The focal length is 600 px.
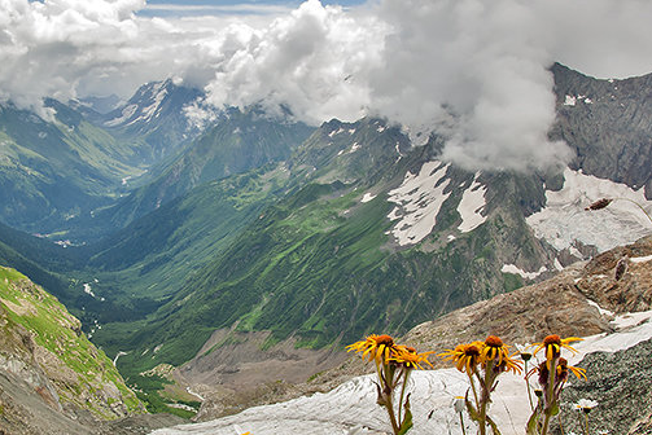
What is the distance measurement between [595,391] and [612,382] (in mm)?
1302

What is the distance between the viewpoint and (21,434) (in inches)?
2397

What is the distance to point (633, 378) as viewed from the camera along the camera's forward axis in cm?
3245

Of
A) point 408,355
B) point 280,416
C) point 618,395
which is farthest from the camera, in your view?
point 280,416

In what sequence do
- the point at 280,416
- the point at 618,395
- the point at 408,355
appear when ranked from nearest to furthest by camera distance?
the point at 408,355, the point at 618,395, the point at 280,416

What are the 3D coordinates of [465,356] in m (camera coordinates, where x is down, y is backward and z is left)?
(1.30, -5.73, -1.26)

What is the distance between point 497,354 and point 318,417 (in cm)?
7055

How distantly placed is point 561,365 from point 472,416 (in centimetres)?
99

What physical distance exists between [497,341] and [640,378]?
29.9 m

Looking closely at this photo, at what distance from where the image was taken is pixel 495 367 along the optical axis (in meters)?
5.68

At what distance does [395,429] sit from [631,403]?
26.9 m

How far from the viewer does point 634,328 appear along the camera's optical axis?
6798cm

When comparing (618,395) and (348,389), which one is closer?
(618,395)

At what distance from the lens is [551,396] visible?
540 centimetres

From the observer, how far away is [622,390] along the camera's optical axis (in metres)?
31.0

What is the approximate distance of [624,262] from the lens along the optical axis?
795 centimetres

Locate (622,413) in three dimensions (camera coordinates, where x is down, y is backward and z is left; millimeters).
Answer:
(8637, -27849, -12767)

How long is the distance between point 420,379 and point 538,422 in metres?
68.3

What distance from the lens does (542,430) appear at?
573 centimetres

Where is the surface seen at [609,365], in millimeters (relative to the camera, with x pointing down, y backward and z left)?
(9924, -42267, -18507)

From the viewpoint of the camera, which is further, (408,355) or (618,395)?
(618,395)

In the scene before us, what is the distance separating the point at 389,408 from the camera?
513 centimetres
